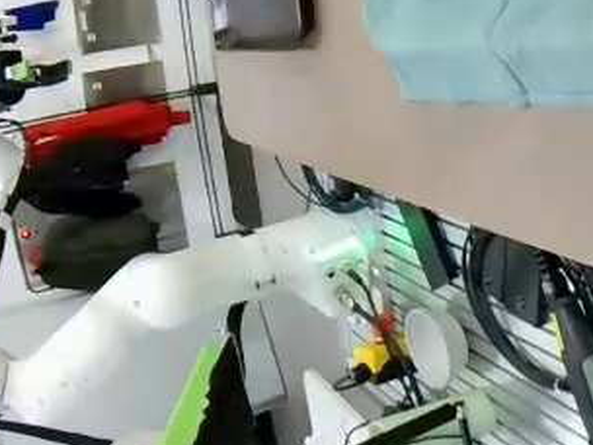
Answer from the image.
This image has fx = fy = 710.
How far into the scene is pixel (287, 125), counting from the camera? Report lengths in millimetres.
965 millimetres
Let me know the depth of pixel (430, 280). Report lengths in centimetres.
96.6 centimetres
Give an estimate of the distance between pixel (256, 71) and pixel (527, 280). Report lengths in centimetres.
51.0 centimetres
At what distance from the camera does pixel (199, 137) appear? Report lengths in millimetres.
4649 millimetres
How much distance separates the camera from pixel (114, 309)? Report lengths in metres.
1.034 metres
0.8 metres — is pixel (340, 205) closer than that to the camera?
No
